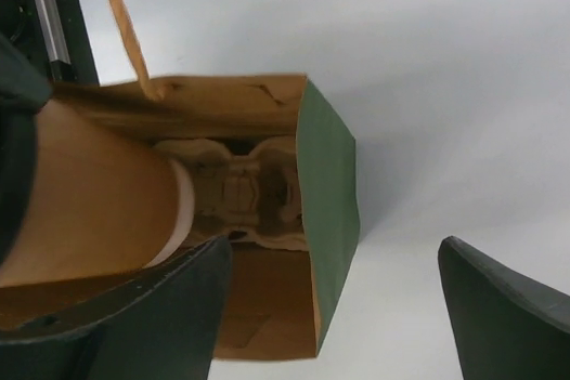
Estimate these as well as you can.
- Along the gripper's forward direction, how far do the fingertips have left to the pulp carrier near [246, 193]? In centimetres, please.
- about 18.9 centimeters
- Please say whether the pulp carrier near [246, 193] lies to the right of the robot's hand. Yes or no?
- no
